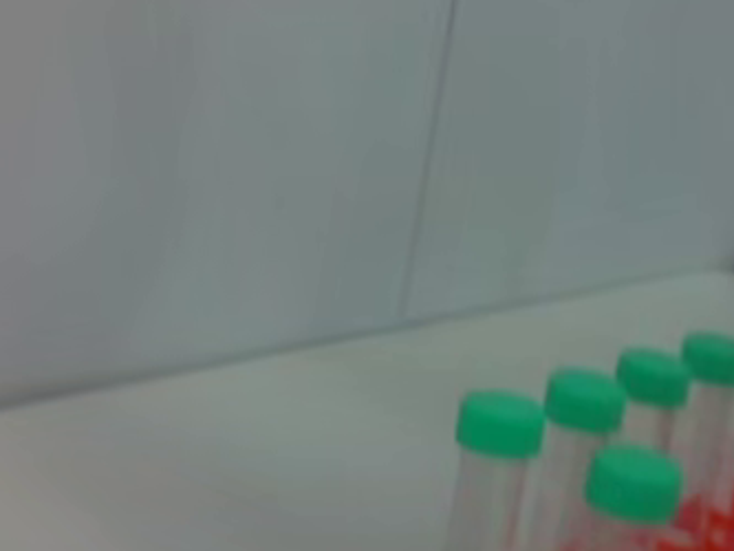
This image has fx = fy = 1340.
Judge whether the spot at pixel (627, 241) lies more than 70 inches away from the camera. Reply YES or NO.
NO
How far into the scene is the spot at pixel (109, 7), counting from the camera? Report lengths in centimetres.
54.6
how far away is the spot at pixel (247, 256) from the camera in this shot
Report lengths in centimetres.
64.5
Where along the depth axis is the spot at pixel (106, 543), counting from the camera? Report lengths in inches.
18.5
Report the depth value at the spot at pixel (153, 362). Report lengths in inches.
24.5
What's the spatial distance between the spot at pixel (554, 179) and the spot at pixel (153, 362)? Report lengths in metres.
0.299
